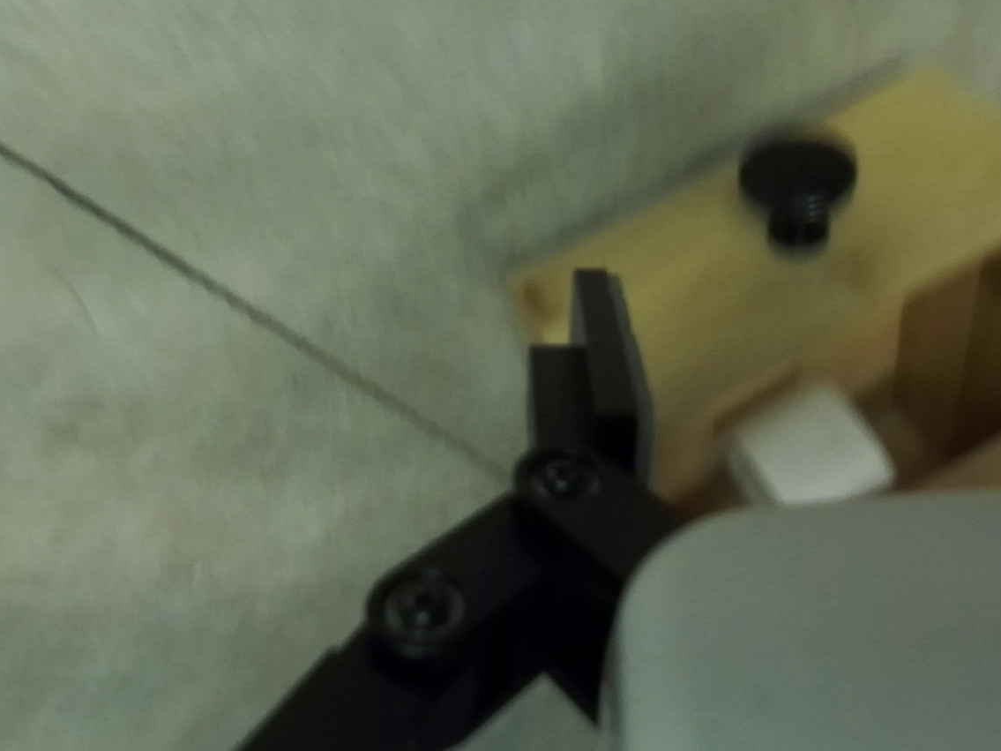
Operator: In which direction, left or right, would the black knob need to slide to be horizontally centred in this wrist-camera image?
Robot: left
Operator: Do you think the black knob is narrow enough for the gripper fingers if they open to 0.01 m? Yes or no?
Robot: No.
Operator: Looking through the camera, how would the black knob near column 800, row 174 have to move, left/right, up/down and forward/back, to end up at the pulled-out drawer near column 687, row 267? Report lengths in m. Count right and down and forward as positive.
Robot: (-0.026, 0.024, 0.020)
